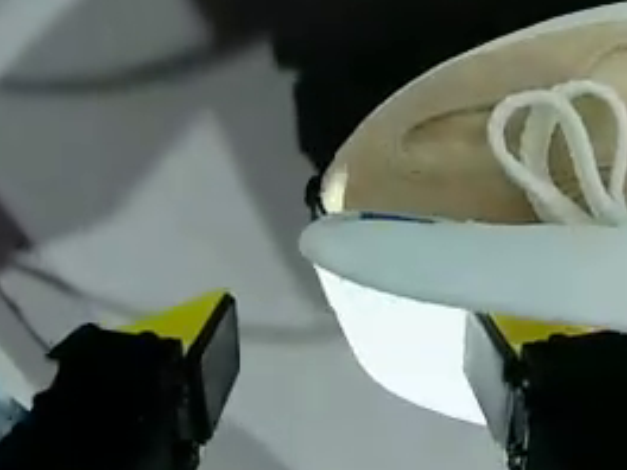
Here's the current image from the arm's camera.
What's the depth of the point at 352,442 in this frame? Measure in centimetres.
24.9 centimetres
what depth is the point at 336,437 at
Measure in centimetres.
25.2 centimetres
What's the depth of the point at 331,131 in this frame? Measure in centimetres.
17.7 centimetres
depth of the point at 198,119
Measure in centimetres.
19.9 centimetres
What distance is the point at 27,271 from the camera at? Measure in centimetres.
31.4 centimetres
